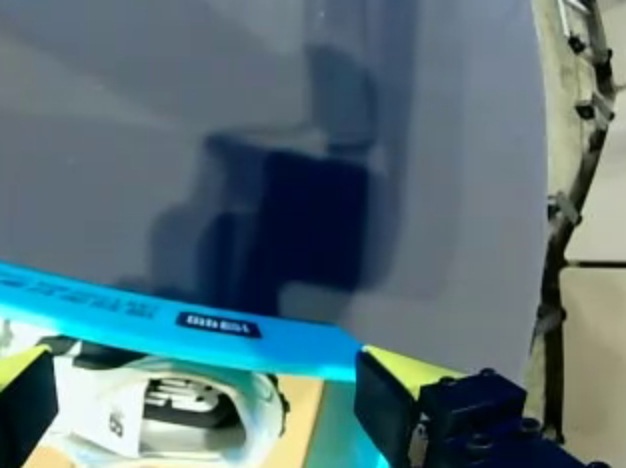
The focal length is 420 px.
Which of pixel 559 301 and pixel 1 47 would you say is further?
pixel 559 301

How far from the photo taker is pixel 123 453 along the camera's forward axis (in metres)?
0.224

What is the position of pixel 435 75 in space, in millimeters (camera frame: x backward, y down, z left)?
(-402, -156, -132)

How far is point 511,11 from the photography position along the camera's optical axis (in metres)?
0.436

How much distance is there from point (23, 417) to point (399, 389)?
0.086 m

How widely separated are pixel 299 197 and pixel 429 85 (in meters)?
0.179

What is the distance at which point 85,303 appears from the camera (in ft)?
0.815

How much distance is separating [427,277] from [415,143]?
12.5 centimetres

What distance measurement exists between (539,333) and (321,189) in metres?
1.228

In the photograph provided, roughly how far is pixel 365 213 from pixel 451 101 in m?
0.152

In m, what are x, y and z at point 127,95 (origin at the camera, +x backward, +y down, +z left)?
(-0.331, -0.123, 0.160)

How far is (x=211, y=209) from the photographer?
0.347 metres

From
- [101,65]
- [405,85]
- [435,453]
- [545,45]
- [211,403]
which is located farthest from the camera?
[545,45]

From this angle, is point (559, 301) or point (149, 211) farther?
point (559, 301)

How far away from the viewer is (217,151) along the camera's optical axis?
0.349m

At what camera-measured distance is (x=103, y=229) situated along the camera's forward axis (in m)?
0.325

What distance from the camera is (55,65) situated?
1.033 feet

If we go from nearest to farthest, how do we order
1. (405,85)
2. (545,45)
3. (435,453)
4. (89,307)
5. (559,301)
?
(435,453) → (89,307) → (405,85) → (559,301) → (545,45)

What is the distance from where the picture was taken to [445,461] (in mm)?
73

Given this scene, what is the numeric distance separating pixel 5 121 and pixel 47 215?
4.07 inches

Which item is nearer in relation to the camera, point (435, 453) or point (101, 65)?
point (435, 453)

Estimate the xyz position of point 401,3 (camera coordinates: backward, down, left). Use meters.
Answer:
(-0.398, -0.238, -0.106)

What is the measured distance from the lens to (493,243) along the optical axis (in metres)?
0.412
